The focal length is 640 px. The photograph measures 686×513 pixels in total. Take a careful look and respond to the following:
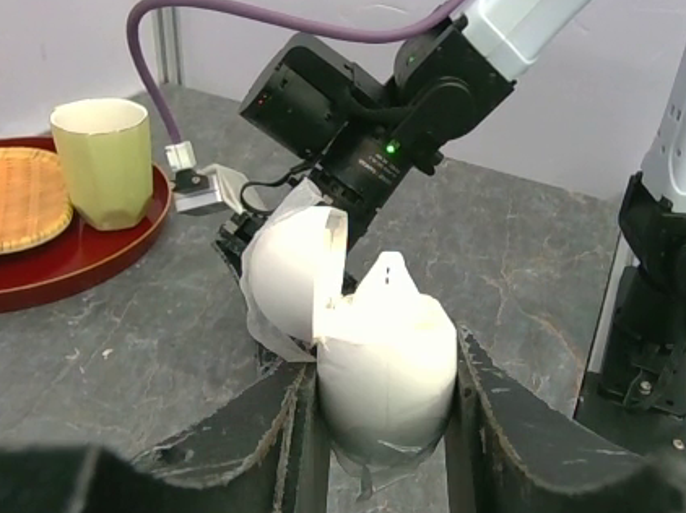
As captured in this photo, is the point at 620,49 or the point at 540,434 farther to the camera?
the point at 620,49

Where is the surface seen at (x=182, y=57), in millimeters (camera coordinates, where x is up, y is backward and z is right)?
(316, -1030, -252)

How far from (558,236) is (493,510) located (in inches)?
26.26

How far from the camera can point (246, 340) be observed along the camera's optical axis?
0.536m

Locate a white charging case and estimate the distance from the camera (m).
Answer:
(392, 343), 0.099 m

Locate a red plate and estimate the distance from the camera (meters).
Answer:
(31,278), 0.580 meters

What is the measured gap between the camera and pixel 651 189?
469 mm

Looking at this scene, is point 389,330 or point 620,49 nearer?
point 389,330

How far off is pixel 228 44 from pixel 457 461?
96.1cm

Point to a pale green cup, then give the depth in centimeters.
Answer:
(108, 163), 59.3 centimeters

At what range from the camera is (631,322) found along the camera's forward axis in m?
0.524

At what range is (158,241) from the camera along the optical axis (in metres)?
0.650

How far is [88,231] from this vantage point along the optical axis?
25.43 inches

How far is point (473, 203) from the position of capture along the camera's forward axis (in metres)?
0.745

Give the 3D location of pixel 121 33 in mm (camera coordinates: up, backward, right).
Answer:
(325, -950, -320)

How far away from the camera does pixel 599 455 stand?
0.243 ft

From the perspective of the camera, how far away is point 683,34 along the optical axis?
0.686m

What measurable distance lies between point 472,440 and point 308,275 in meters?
0.037

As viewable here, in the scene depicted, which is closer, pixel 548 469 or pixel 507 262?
pixel 548 469

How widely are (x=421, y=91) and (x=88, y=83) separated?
0.680m
